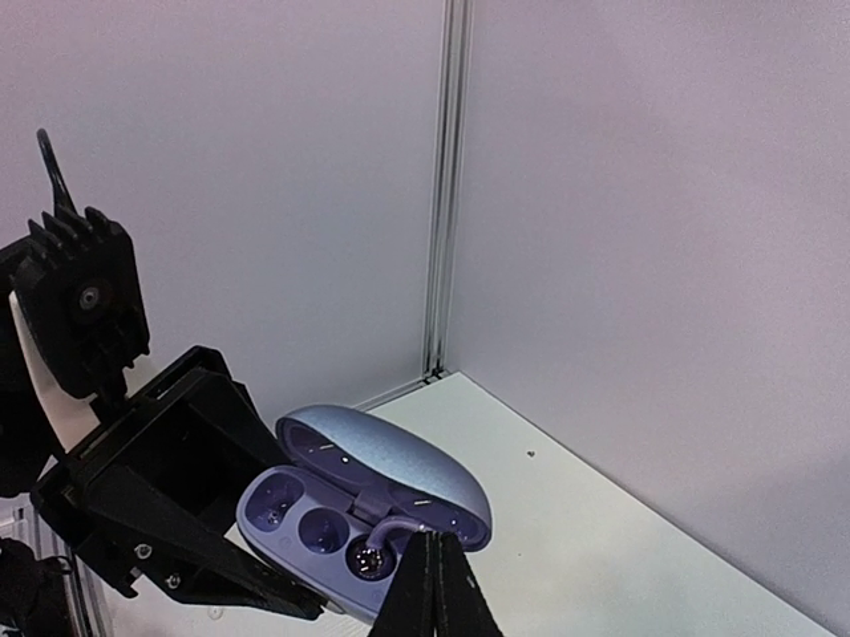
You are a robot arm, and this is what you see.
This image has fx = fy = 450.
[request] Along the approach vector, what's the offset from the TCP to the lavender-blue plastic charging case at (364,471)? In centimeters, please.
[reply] 2.1 centimeters
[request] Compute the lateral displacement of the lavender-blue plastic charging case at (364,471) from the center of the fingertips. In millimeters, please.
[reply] left 17 millimeters
